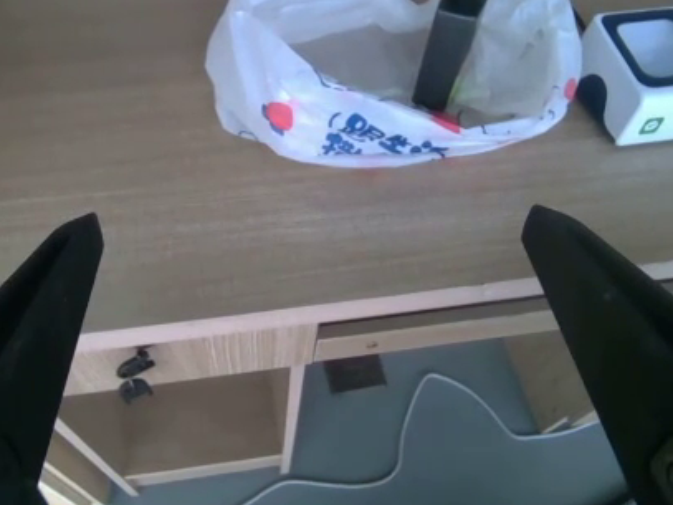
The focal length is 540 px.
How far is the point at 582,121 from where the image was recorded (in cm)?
54.2

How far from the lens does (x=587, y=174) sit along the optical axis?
502 mm

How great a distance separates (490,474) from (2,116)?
986mm

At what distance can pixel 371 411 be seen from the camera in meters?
1.080

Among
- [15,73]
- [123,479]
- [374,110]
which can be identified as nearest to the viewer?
[374,110]

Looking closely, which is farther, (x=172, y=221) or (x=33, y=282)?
(x=172, y=221)

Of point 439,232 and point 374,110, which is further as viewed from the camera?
point 439,232

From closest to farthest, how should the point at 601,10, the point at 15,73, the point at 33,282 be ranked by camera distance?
the point at 33,282
the point at 15,73
the point at 601,10

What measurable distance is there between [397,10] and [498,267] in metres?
0.284

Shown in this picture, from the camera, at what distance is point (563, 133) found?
0.529m

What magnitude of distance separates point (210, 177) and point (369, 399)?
2.476 ft

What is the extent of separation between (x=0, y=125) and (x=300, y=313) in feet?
1.077

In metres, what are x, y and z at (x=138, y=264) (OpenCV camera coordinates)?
(-0.150, 0.010, 0.395)

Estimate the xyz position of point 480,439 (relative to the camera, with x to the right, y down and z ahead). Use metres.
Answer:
(0.270, 0.358, 1.077)

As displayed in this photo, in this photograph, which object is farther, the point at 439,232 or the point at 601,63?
the point at 601,63

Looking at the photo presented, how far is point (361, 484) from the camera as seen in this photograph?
99.9 centimetres

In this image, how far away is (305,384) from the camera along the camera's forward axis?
3.580 feet

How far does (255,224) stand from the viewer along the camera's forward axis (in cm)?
42.8

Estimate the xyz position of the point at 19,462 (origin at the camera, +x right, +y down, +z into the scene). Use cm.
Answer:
(-5.2, 3.5, 8.2)

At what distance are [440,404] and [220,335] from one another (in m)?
0.806

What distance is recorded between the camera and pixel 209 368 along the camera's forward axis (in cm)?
48.9

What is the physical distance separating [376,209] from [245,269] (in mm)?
120

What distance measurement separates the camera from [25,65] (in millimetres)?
502
